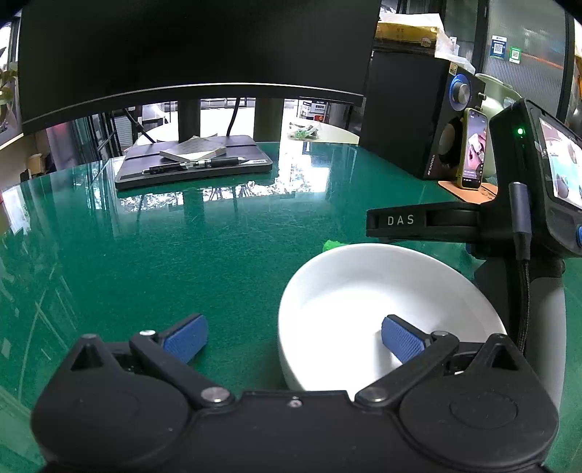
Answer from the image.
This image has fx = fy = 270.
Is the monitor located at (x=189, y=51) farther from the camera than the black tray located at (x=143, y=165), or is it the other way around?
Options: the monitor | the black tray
the black tray
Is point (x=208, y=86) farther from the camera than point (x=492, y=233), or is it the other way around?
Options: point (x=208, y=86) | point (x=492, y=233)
point (x=208, y=86)
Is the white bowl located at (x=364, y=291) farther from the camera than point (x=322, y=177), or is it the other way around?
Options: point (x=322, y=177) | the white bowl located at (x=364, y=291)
point (x=322, y=177)
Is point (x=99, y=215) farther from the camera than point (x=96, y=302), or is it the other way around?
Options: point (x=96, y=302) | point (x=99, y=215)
point (x=99, y=215)
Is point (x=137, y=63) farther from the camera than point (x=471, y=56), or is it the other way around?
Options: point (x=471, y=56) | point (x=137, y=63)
point (x=471, y=56)
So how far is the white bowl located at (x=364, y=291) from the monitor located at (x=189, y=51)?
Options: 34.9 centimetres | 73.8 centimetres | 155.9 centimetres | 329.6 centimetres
34.9 centimetres
